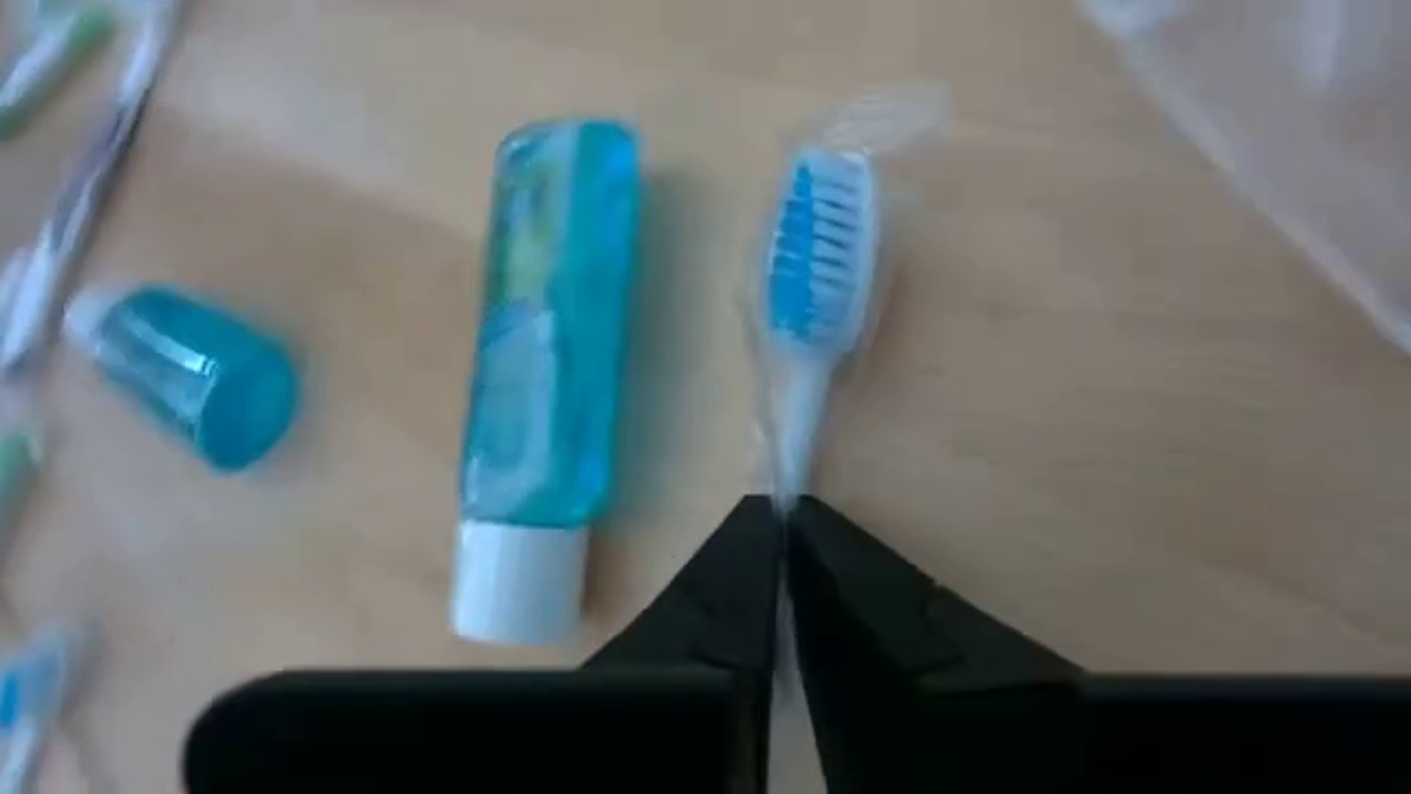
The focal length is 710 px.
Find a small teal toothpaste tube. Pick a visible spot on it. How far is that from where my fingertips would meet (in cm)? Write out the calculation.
Where the fingertips would meet: at (776, 522), depth: about 10.9 cm
Small teal toothpaste tube: at (561, 252), depth: about 12.4 cm
Forward = object depth - fingertip depth = 12.4 - 10.9 = 1.5 cm
Right of the fingertips: about -3.6 cm
Down from the fingertips: about -4.4 cm
Straight-line distance = sqrt(forward^2 + right^2 + down^2) = sqrt(1.5^2 + (-3.6)^2 + (-4.4)^2) = 5.9 cm
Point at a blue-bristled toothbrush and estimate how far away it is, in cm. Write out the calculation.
Position in the image: (821, 265)
Opposite edges: (765, 323), (859, 339)
Size in the image = sqrt((859 - 765)^2 + (339 - 323)^2) = 95 px
Physical size: about 1.4 cm
Depth = focal length * physical size / size in the image = 710 * 1.4 / 95 = 10.5 cm
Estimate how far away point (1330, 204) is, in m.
0.086
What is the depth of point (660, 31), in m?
0.144
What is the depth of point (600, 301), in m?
0.126
